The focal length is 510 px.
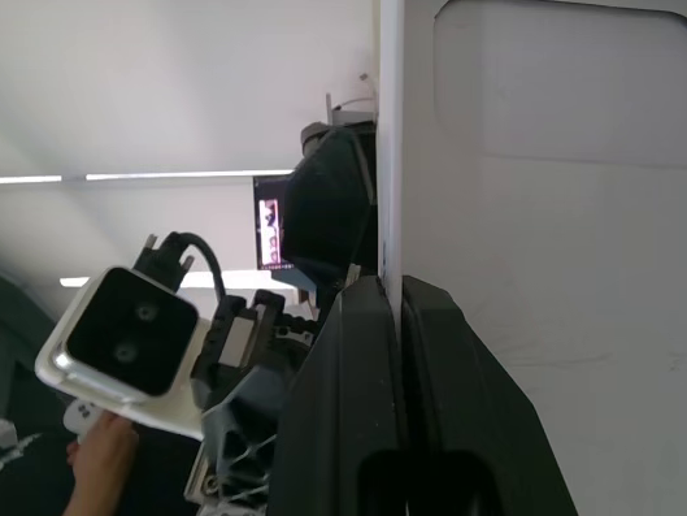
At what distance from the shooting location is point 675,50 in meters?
0.149

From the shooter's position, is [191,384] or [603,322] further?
[191,384]

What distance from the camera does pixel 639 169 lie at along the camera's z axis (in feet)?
0.449

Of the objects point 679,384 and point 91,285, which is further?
point 91,285

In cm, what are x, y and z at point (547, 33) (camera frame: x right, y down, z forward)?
(5.7, -6.2, 14.0)

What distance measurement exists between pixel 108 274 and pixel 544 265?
15.3cm

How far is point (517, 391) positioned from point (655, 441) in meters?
0.074

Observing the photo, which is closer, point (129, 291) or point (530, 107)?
point (530, 107)

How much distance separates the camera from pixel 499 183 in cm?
12.7

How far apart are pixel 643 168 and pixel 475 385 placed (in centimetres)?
10.3

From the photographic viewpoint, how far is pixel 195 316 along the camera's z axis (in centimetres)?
20.0

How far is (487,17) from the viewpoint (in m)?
0.138

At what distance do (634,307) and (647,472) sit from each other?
0.124 feet

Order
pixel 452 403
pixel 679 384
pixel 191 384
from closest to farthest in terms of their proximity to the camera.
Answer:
pixel 452 403 → pixel 679 384 → pixel 191 384

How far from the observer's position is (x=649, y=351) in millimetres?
122

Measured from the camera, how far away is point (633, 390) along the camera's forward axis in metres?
0.120

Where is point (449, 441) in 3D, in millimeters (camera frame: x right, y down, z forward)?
(13, 22, 61)

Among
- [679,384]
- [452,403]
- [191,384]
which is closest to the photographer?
[452,403]

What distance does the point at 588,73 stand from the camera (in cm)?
14.0

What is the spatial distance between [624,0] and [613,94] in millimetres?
31

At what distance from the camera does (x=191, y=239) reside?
21.1cm

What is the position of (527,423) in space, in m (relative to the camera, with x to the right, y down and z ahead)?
(0.023, 0.021, 0.065)

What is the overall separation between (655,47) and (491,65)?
0.055 metres
